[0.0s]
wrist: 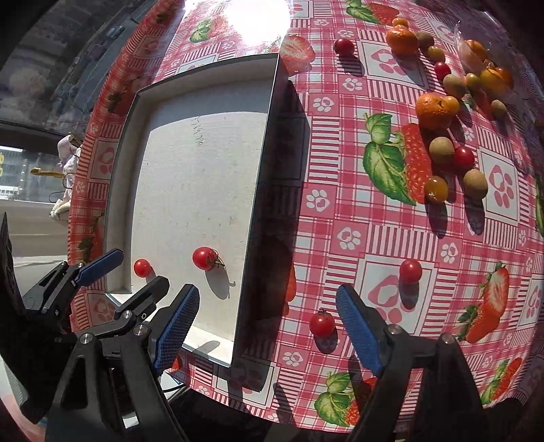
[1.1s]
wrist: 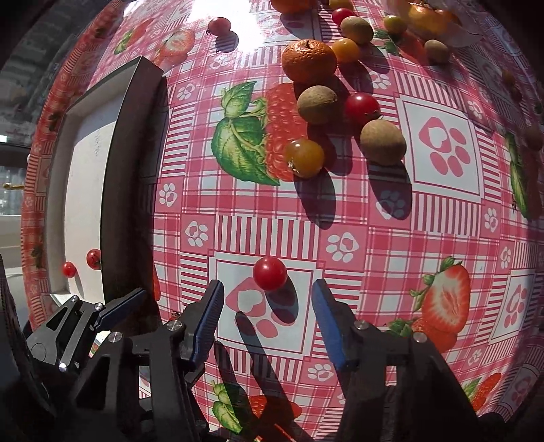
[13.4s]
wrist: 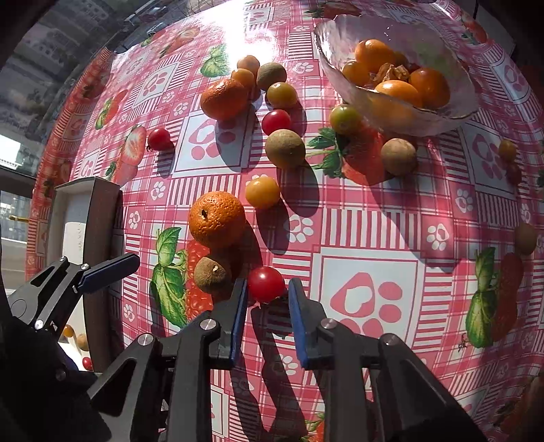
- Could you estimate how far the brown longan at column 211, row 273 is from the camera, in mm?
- about 124 millimeters
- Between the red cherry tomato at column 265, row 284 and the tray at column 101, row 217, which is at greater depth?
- the tray
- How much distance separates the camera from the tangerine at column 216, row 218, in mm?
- about 116 millimeters
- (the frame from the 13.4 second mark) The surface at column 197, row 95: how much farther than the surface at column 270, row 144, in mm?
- about 54 millimeters
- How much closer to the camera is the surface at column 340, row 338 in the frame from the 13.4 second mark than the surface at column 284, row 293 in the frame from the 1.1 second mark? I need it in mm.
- 62 millimeters
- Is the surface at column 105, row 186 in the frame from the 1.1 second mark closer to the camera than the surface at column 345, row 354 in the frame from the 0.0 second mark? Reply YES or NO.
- YES
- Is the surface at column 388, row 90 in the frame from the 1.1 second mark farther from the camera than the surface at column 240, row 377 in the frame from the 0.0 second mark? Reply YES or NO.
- NO
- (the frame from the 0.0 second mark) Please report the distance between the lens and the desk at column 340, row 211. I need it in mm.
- about 162 millimeters
